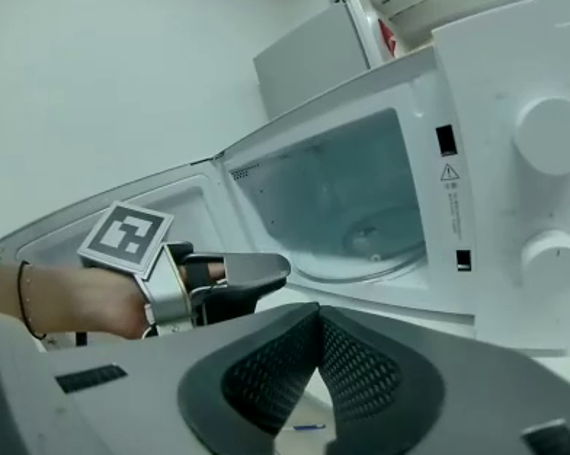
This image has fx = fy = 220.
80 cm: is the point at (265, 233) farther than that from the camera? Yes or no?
no
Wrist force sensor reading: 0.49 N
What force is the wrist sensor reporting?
The wrist sensor is reporting 0.49 N.
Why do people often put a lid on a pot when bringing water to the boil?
A lid traps heat and steam, so the water boils sooner.
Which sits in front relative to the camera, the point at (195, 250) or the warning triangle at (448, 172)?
the warning triangle at (448, 172)
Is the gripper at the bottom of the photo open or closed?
Closed, or nearly so
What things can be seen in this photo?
There is an open white microwave, a dark gripper in front, a person's hand with a second gripper-like device, a black-and-white square marker and a pale wall.
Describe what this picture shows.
A tilted close-up view past a gripper's dark fingers shows a white microwave with its door open, while a hand wearing a device with a square marker reaches in from the left.
